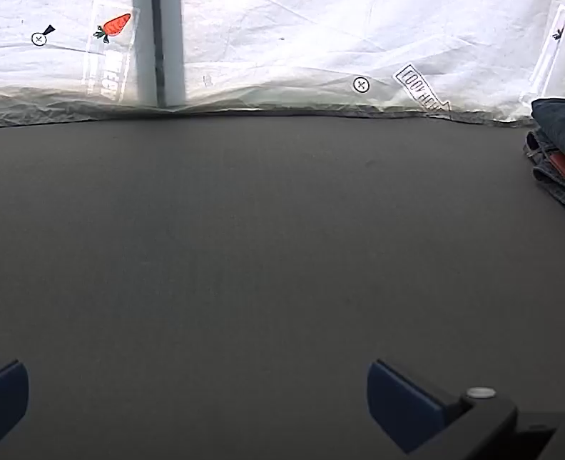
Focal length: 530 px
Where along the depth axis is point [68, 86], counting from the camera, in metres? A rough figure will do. 0.88 metres
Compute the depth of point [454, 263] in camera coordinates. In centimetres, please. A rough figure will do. 59 centimetres
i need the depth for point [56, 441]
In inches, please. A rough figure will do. 14 inches
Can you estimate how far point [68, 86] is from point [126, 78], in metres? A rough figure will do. 0.11 metres
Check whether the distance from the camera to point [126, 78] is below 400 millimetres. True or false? False
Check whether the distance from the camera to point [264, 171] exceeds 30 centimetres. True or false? True
